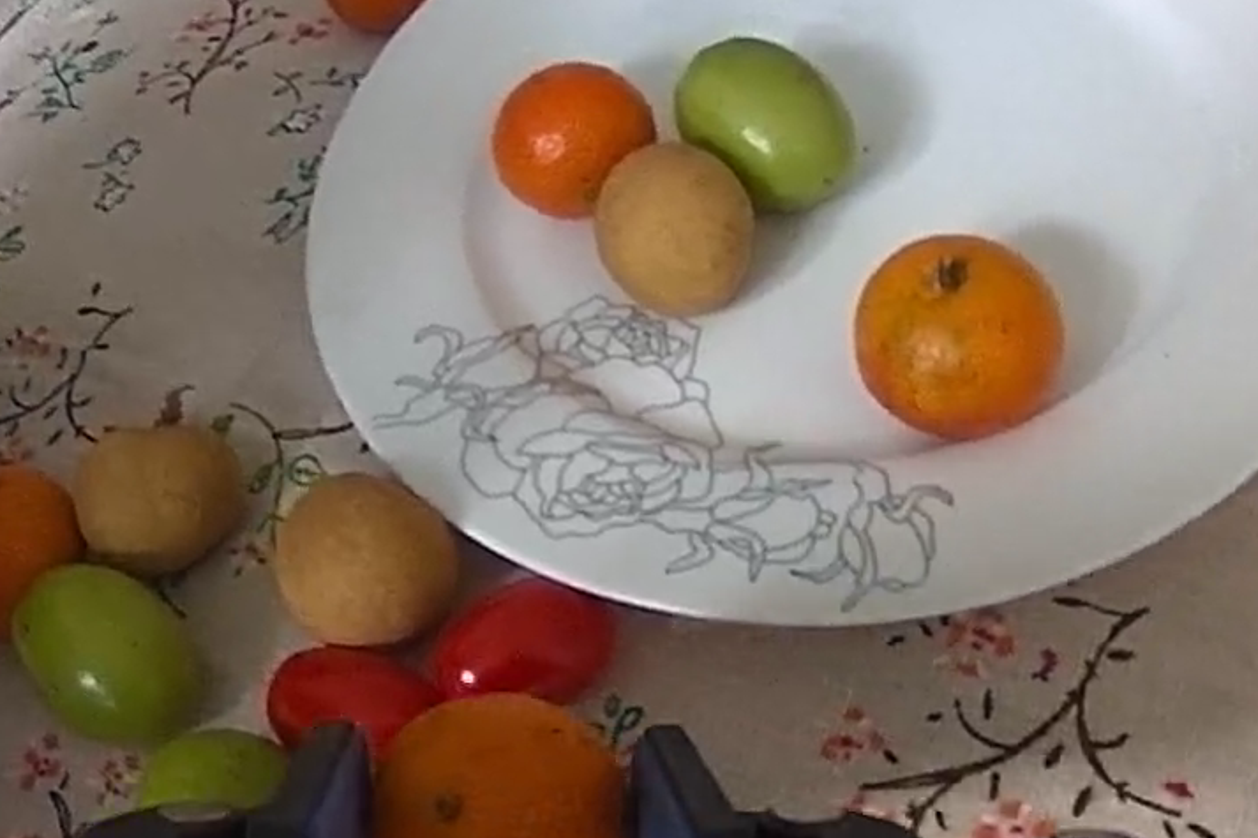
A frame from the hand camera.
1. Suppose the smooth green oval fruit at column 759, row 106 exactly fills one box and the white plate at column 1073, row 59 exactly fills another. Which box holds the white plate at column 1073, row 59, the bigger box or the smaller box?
the bigger box
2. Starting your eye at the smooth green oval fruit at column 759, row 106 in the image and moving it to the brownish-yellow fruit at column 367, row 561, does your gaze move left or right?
left
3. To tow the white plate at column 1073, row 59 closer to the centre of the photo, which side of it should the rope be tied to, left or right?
left
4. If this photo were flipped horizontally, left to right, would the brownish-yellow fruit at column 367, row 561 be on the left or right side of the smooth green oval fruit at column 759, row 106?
right
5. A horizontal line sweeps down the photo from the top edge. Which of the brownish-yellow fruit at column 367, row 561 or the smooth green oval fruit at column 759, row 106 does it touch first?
the smooth green oval fruit
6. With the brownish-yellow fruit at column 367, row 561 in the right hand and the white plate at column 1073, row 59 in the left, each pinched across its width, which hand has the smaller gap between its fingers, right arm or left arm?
right arm
